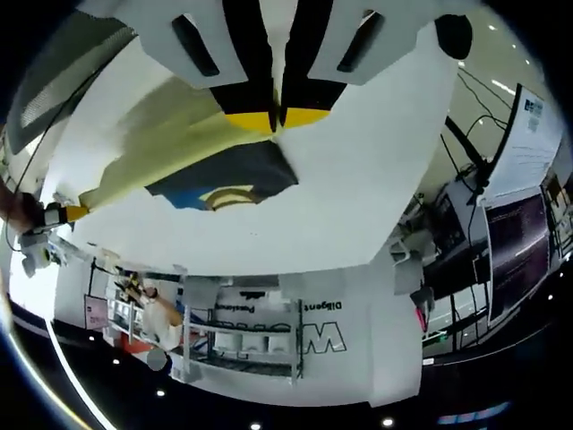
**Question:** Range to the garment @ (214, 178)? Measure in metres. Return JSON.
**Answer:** {"answer_m": 0.36}

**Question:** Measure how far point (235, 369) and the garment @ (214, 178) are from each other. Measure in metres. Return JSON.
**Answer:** {"answer_m": 2.56}

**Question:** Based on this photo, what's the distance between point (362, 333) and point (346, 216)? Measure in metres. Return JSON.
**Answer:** {"answer_m": 2.38}

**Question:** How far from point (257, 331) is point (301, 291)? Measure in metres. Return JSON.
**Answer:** {"answer_m": 1.76}

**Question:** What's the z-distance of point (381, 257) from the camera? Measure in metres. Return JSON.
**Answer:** {"answer_m": 2.40}

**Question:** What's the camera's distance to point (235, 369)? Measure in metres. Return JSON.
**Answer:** {"answer_m": 1.80}

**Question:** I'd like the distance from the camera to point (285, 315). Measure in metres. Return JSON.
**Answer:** {"answer_m": 2.46}

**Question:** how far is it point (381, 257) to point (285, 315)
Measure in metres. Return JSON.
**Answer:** {"answer_m": 1.62}

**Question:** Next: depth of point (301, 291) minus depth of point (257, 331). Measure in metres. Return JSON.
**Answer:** {"answer_m": -1.21}

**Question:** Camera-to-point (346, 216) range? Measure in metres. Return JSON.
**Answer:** {"answer_m": 0.52}

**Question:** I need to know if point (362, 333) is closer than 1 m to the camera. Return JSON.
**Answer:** {"answer": false}

